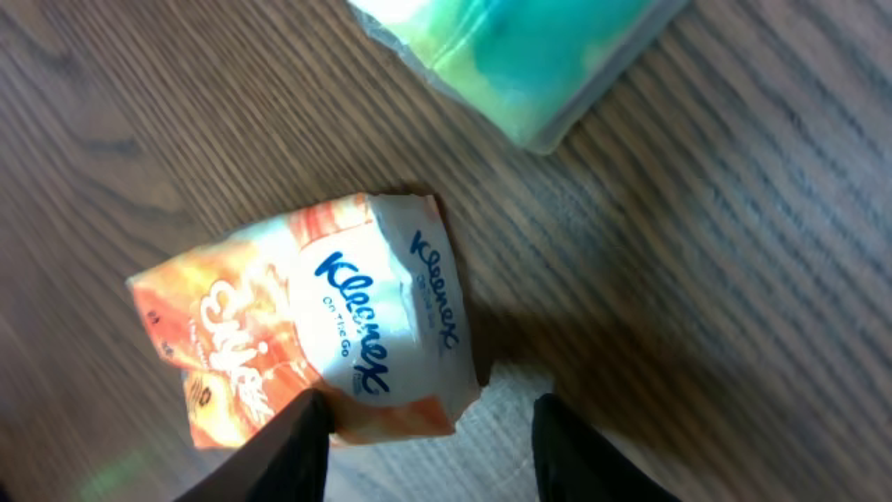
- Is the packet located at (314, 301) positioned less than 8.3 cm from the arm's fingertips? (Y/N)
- Y
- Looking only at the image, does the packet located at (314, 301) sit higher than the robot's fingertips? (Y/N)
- Y
